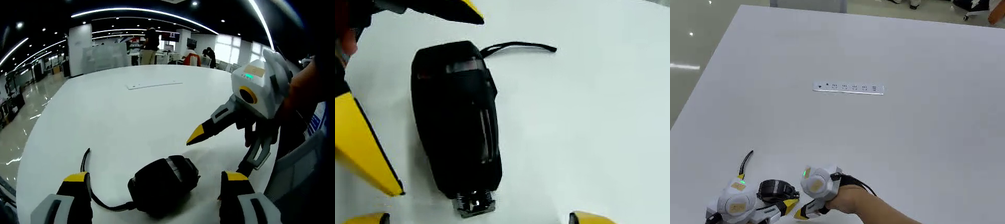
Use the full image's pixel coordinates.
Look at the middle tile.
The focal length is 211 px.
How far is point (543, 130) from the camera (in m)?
0.183
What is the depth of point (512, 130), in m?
0.184
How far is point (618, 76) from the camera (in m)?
0.226
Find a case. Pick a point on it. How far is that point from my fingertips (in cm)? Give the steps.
Where the fingertips would meet: pixel (486, 212), depth ≈ 12.5 cm
Case: pixel (458, 121), depth ≈ 10.8 cm
Forward = object depth − fingertip depth = 10.8 − 12.5 = -1.7 cm
Right of the fingertips ≈ -1.5 cm
Down from the fingertips ≈ -6.0 cm
Total distance = √(forward² + right² + down²) = √((-1.7)² + (-1.5)² + (-6.0)²) = 6.4 cm
